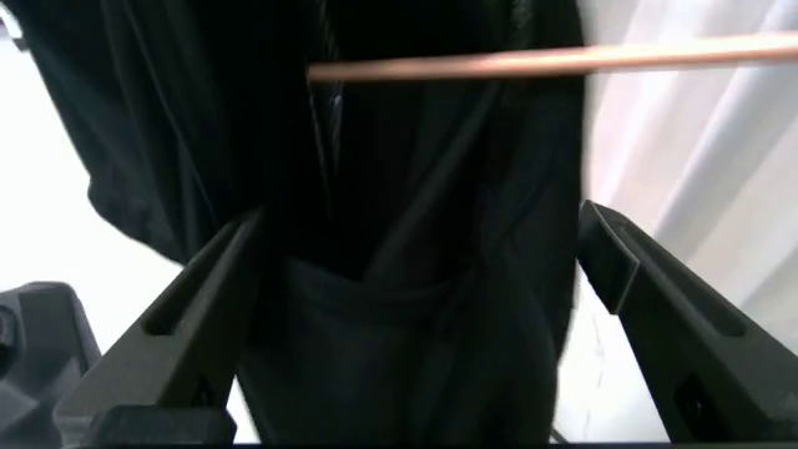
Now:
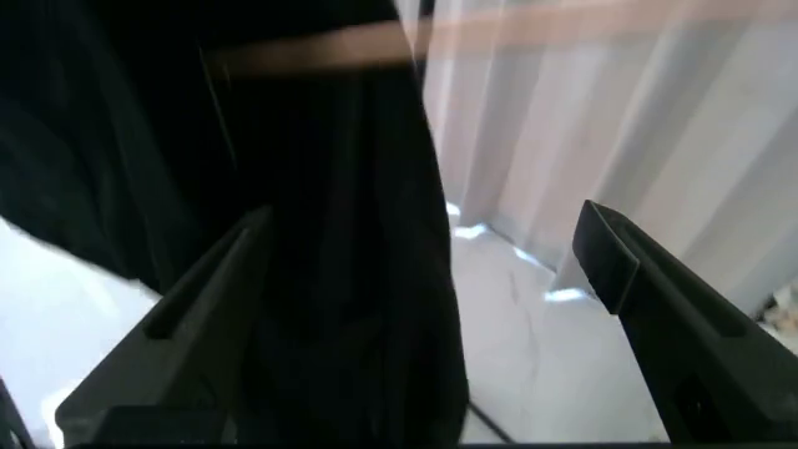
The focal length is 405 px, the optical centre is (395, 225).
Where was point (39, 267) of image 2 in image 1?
[124, 248]
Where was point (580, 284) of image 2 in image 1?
hidden
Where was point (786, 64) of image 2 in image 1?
out of view
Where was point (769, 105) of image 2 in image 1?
out of view
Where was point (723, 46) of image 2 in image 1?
out of view
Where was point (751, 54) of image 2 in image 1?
out of view
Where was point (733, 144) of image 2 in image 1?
out of view
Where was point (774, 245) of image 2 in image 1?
out of view
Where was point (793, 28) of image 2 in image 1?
out of view
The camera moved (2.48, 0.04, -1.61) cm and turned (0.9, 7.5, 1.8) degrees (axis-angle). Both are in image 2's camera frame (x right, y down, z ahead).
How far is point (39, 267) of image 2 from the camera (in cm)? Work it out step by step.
In image 1: (124, 248)
Lens distortion: small
Without the rotation = (124, 248) rotated by (-0.9, -7.5, -1.8) degrees = (40, 267)
Shift in x = 40 - 39 = 1 px, too small to triangulate
Depth by eye ~ 126.7 cm
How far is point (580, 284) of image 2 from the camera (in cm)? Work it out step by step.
In image 1: hidden, so can't triangulate
Depth by eye ~ 134.9 cm
